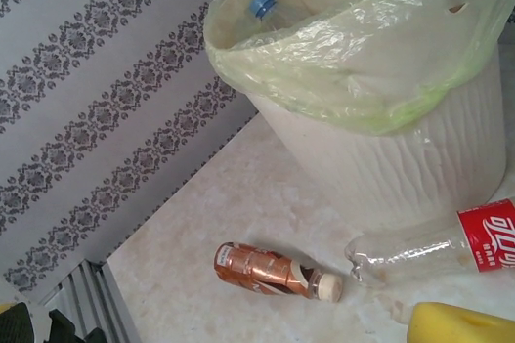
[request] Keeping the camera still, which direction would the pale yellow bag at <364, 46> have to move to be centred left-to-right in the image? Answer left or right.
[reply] left
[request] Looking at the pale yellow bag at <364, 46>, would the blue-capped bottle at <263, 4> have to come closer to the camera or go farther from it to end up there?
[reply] closer
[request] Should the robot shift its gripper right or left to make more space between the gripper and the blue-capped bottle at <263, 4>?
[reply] left
